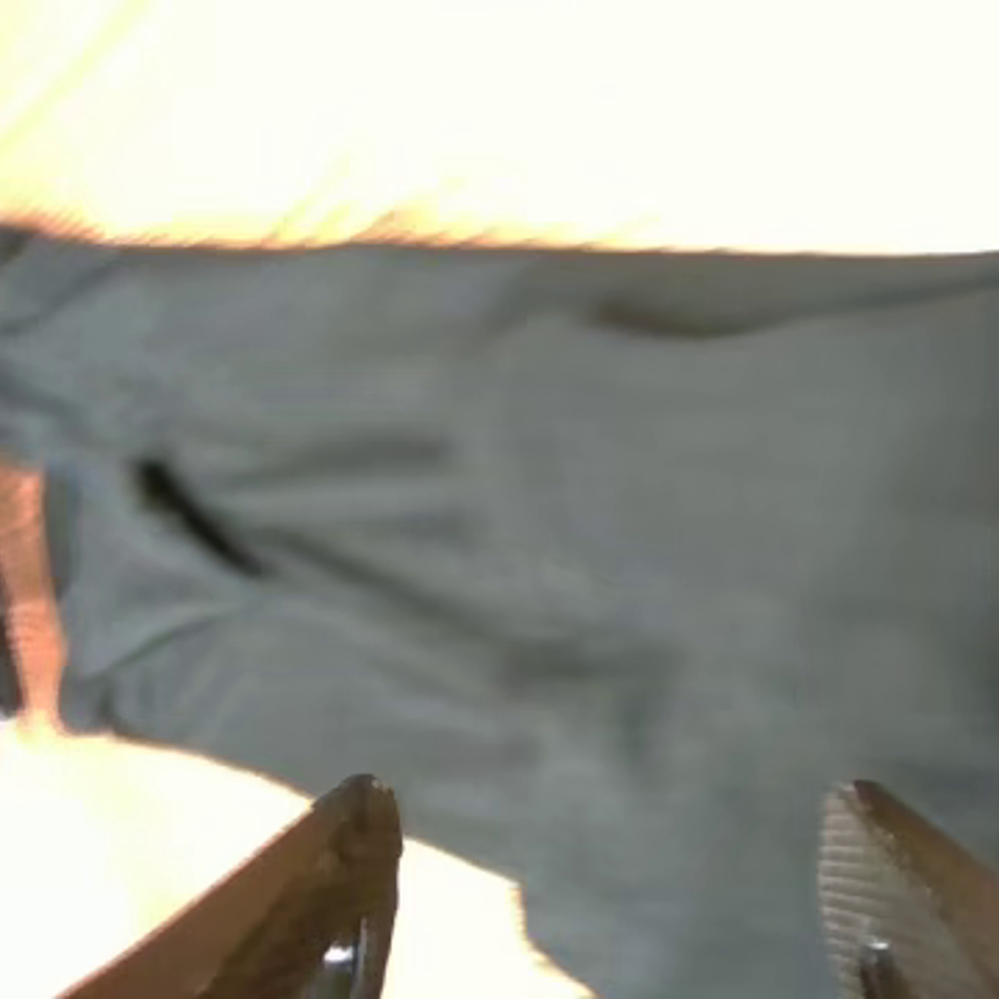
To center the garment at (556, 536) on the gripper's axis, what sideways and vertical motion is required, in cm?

Left 1.6 cm, down 5.1 cm

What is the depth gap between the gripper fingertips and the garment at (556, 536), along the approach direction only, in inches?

6.6 in

